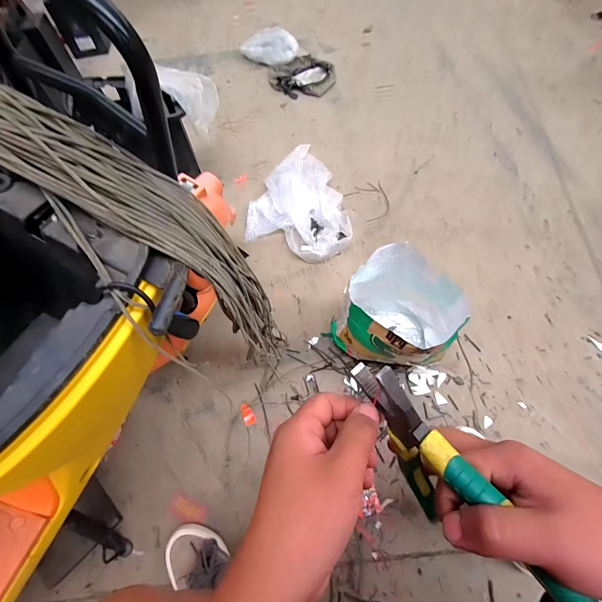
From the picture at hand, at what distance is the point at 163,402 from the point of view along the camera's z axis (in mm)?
812

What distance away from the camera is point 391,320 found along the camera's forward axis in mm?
858

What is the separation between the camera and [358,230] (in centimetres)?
104.0

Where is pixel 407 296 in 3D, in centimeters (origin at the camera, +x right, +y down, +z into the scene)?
(26.3, -1.1, 80.1)

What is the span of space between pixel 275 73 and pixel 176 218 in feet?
5.126

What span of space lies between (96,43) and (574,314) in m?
2.424

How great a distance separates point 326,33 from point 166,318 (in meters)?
2.033

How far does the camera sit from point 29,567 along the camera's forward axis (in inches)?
19.59

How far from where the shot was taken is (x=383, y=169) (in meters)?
1.184

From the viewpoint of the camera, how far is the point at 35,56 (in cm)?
133.7

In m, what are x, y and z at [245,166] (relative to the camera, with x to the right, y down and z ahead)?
(-0.214, -0.522, 1.262)

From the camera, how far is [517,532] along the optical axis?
0.175 m

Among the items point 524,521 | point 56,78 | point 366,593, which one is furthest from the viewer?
point 366,593

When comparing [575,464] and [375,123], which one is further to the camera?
[375,123]

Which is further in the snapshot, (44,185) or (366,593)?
(366,593)

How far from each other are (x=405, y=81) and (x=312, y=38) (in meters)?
0.604

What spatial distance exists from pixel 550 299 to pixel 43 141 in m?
1.113

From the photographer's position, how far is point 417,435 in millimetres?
218

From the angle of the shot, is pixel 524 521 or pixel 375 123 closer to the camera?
pixel 524 521

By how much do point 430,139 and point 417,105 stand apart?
215mm

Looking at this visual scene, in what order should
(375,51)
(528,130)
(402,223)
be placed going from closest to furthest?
(402,223) < (528,130) < (375,51)

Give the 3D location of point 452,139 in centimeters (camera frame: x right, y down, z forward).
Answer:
(59.3, -62.9, 127.0)

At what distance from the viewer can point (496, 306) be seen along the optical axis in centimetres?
88.8
